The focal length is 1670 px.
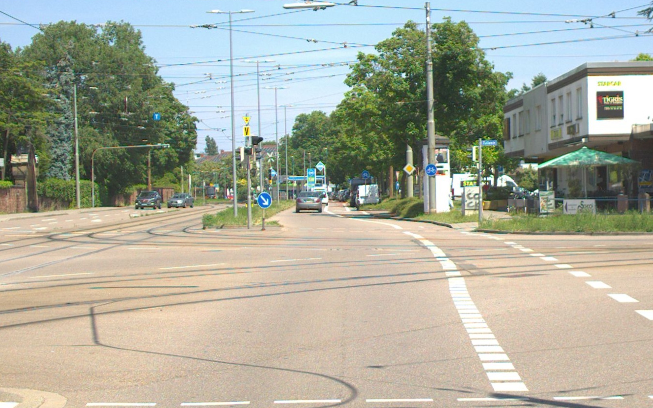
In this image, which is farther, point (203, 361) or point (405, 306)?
point (405, 306)

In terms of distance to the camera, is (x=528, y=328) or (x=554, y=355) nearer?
(x=554, y=355)

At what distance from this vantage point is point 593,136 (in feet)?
254

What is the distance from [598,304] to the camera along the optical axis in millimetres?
21189

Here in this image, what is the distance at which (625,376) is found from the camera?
43.5ft

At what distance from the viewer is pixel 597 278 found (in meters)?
26.5

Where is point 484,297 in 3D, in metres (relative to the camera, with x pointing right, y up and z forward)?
(2.16, -1.28, 22.79)

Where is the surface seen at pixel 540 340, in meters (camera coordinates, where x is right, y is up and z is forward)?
(2.12, -1.34, 16.50)

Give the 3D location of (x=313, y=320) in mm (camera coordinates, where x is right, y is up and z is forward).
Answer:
(-153, -1320, 18983)

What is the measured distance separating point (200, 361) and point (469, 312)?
20.0ft

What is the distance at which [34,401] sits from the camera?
12.1 m

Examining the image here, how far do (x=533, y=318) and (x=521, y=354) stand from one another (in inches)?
167

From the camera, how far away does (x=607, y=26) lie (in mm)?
39985

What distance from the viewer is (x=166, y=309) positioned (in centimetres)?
2109

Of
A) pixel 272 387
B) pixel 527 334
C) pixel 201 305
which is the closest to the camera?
pixel 272 387

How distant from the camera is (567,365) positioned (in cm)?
1407

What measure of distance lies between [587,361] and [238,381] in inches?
124

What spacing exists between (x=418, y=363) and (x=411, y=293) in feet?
30.3

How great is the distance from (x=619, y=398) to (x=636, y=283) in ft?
43.1

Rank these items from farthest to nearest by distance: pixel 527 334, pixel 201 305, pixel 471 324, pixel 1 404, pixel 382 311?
1. pixel 201 305
2. pixel 382 311
3. pixel 471 324
4. pixel 527 334
5. pixel 1 404

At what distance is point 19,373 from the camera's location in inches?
559

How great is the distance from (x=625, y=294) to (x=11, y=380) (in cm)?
1148

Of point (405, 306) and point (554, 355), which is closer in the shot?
point (554, 355)
